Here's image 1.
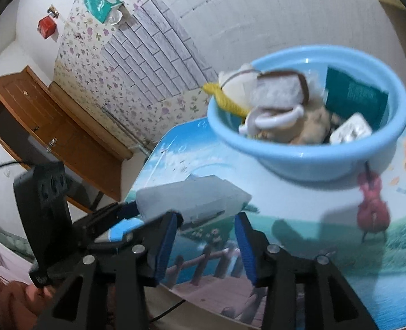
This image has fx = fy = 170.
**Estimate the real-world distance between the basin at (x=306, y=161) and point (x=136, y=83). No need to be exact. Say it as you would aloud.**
one hundred twenty-three centimetres

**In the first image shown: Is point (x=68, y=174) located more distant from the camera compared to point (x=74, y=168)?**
yes

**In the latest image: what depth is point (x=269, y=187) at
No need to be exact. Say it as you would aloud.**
twenty centimetres

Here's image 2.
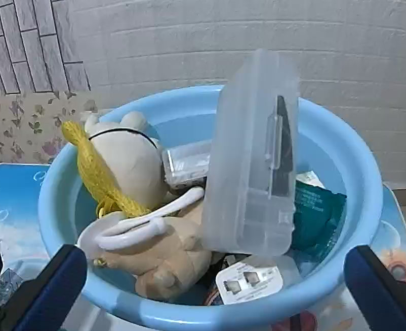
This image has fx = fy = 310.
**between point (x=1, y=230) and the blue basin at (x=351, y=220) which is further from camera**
point (x=1, y=230)

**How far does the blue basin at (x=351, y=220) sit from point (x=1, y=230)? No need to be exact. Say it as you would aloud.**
thirty-six centimetres

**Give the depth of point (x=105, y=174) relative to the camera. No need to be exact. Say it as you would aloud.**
twenty centimetres

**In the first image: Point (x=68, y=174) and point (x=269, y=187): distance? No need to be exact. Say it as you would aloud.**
three hundred thirty-five centimetres

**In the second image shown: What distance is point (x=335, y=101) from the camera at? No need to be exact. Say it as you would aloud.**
seventy-six centimetres

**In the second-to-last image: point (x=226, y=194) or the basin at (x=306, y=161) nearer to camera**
the basin at (x=306, y=161)

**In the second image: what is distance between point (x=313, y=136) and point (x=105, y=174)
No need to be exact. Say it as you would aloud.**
eighteen centimetres

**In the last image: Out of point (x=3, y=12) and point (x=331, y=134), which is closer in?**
point (x=331, y=134)

